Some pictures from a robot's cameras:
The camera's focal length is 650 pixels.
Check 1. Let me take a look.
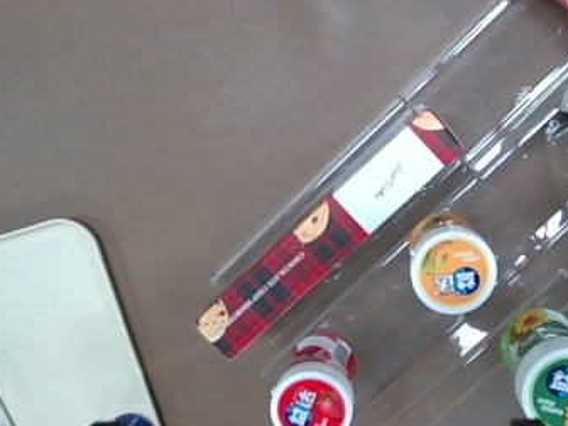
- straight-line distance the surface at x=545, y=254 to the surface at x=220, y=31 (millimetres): 347
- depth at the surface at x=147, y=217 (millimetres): 615
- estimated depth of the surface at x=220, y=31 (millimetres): 580
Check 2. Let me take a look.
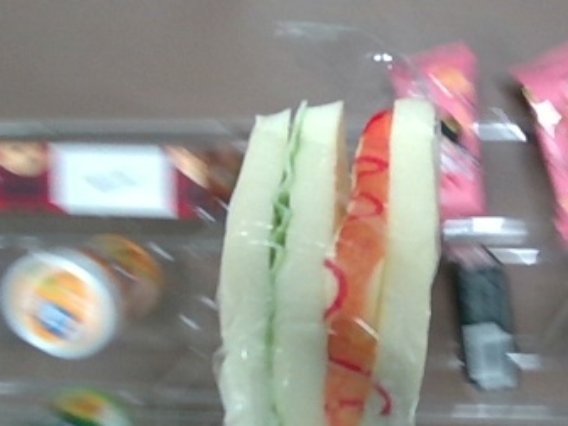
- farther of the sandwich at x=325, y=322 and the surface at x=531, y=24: surface at x=531, y=24
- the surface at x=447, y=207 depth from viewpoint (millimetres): 437
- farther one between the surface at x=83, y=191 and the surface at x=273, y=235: surface at x=83, y=191
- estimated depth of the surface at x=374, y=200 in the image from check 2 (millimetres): 158
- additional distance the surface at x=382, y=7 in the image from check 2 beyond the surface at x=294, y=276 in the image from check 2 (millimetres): 348
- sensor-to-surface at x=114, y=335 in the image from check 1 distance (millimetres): 633
